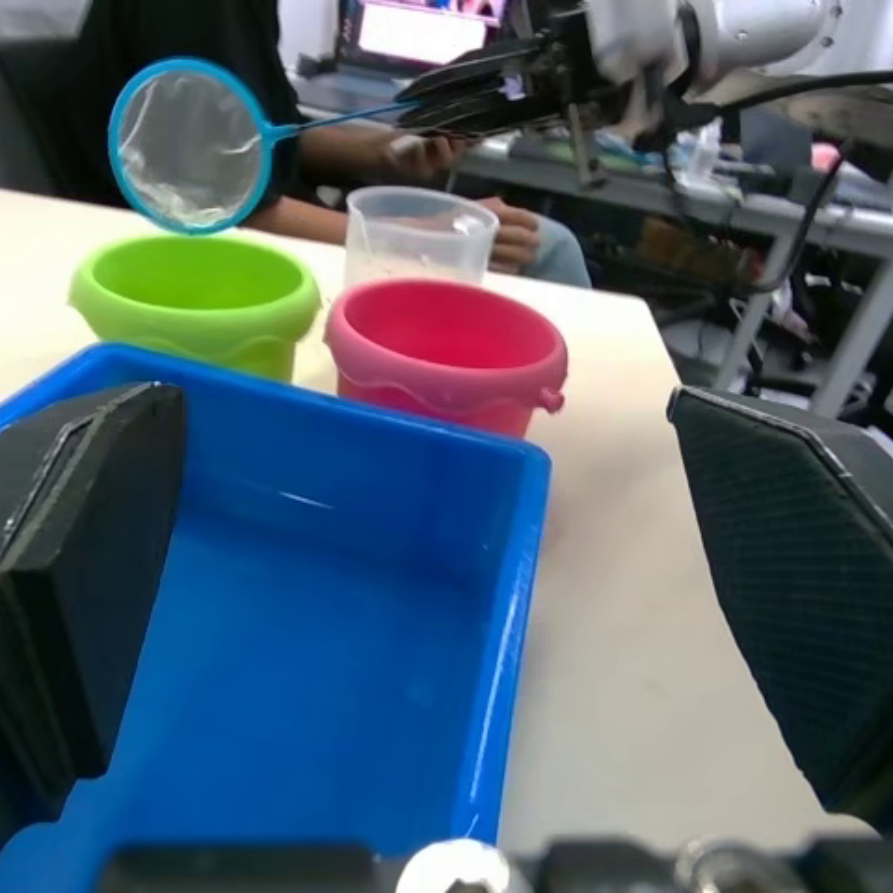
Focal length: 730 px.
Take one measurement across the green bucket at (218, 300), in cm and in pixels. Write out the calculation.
True size ≈ 10.9 cm
Edge pixels: (79, 268), (311, 322)
Apparent size = √((311 - 79)² + (322 - 268)²) = 238 px
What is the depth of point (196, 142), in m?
0.348
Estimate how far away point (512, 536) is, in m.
0.242
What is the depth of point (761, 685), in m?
0.080
